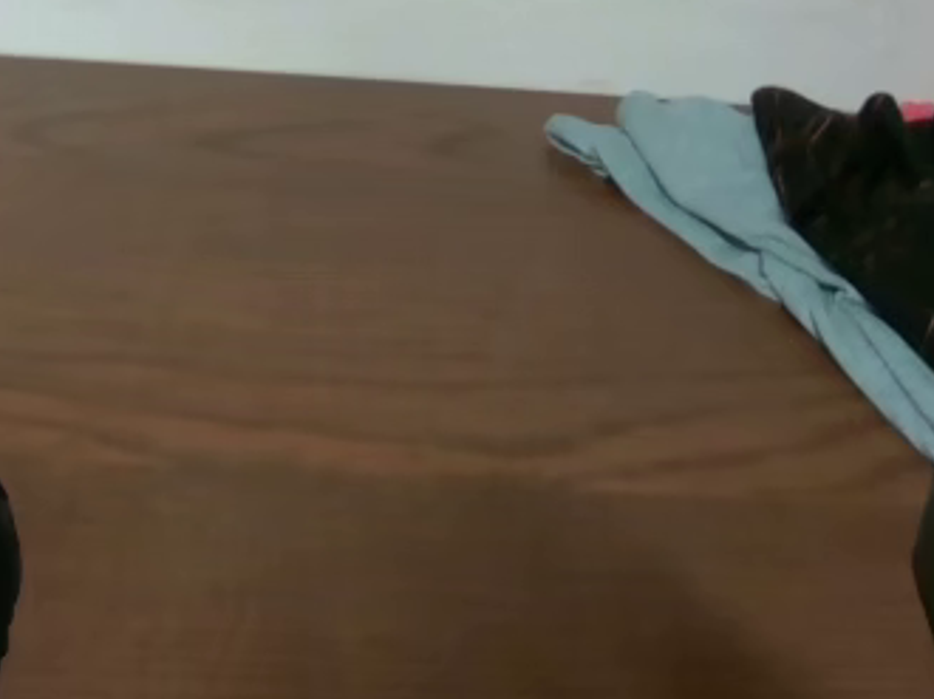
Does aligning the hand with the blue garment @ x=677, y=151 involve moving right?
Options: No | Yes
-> Yes
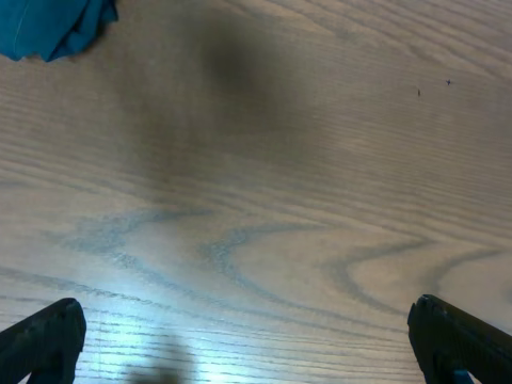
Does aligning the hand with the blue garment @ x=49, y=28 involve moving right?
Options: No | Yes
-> No
